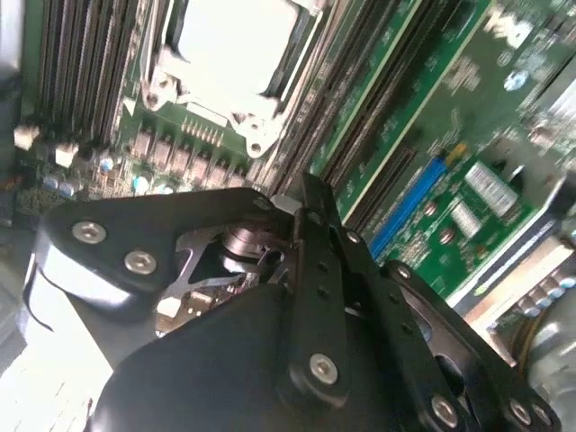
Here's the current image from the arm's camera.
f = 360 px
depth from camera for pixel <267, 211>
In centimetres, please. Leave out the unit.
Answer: 12.0
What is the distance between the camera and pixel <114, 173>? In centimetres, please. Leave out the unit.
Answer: 19.6
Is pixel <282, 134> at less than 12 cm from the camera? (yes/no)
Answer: no
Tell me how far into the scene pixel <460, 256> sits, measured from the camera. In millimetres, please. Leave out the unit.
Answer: 138
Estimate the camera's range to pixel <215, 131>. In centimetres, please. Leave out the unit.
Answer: 18.2
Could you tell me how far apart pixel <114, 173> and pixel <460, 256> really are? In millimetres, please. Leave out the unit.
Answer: 177
